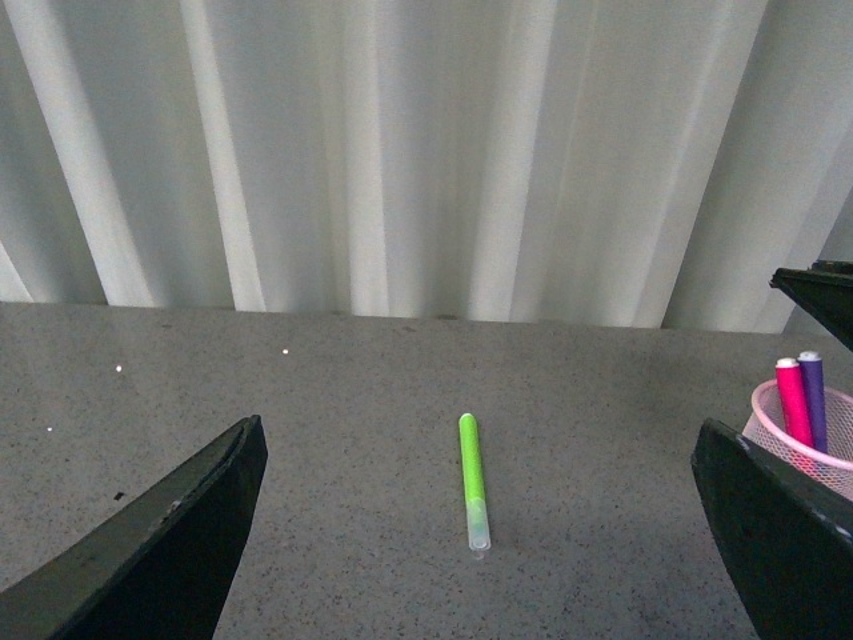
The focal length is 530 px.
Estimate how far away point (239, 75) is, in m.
0.503
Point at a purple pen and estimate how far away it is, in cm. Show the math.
Position in the image: (809, 359)
Opposite edges: (808, 351), (826, 452)
Apparent size = √((826 - 808)² + (452 - 351)²) = 103 px
Actual size ≈ 7.2 cm
Depth = focal length · actual size / apparent size = 530 · 7.2 / 103 = 37.0 cm
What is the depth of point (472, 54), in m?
0.528
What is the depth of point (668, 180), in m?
0.550
